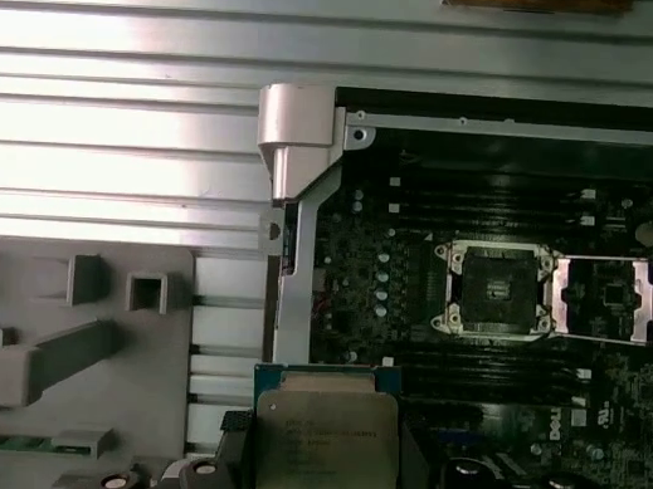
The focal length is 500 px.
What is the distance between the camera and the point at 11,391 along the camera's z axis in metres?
0.253

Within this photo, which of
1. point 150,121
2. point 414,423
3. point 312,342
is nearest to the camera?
point 414,423

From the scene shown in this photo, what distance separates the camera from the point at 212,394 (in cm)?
40.2

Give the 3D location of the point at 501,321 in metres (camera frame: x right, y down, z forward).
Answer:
(0.135, 0.059, 0.395)

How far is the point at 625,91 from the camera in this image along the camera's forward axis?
432 mm

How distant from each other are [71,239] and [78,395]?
127 millimetres

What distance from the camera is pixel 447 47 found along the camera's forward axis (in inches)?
16.67

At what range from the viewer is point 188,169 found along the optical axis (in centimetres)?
40.7

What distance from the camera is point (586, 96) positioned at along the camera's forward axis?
43.0 centimetres

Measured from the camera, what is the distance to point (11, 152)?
39.8cm

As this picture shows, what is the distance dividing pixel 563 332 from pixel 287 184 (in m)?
0.261

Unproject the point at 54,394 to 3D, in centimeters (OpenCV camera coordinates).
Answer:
(-21.8, 12.1, 38.8)

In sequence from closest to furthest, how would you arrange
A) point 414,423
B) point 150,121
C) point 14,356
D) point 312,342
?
point 414,423 → point 14,356 → point 312,342 → point 150,121

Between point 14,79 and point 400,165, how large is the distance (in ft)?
1.080

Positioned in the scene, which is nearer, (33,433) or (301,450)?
(301,450)

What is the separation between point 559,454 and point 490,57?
1.066 feet

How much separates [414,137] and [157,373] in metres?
0.273

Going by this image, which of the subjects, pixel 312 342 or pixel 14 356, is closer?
pixel 14 356

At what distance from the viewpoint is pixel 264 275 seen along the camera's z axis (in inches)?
16.07

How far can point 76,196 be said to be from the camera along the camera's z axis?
0.401 m

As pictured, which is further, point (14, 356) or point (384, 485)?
point (14, 356)

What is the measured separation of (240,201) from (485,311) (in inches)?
8.34

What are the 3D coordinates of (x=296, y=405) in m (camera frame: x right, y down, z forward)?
(-0.009, 0.048, 0.150)
